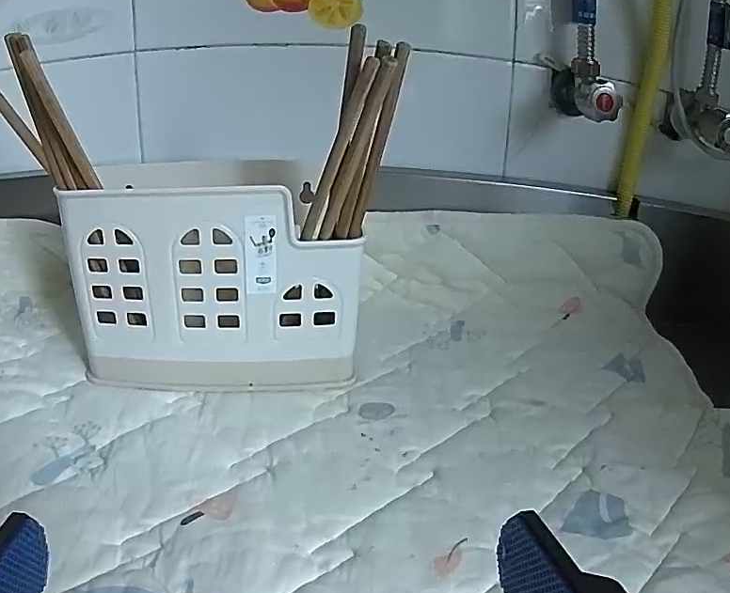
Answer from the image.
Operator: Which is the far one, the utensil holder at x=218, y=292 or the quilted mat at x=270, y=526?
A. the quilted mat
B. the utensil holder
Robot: B. the utensil holder
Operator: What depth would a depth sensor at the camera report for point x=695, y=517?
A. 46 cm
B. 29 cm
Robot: B. 29 cm
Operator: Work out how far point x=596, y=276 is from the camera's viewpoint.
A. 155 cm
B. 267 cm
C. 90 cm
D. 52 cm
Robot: D. 52 cm
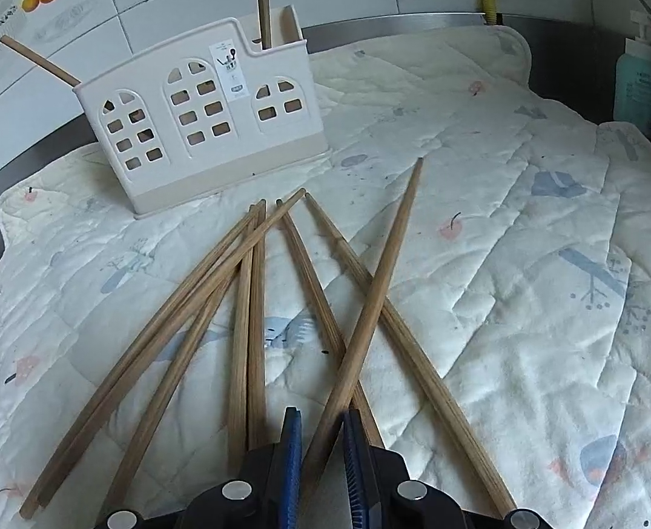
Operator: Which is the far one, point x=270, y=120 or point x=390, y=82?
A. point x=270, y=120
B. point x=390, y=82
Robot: B. point x=390, y=82
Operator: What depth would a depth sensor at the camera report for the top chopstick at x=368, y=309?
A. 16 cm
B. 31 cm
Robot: A. 16 cm
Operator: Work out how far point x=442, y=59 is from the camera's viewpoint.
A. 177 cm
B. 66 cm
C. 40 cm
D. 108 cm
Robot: C. 40 cm
